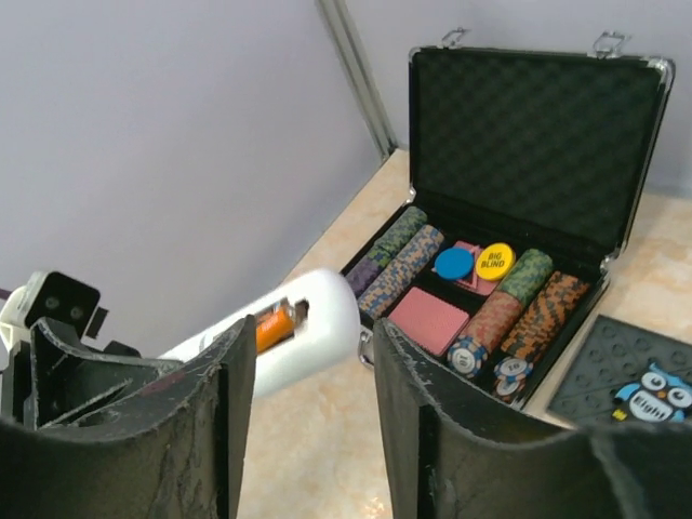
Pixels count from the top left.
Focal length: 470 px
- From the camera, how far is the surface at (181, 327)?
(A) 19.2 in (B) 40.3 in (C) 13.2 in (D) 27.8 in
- (D) 27.8 in
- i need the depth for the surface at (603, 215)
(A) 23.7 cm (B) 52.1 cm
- (B) 52.1 cm
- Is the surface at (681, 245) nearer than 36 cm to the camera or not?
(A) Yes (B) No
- (B) No
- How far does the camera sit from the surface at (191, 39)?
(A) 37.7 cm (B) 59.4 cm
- (B) 59.4 cm
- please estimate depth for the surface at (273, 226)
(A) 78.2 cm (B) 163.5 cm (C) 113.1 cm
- (A) 78.2 cm
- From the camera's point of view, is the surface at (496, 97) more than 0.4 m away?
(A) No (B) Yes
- (B) Yes
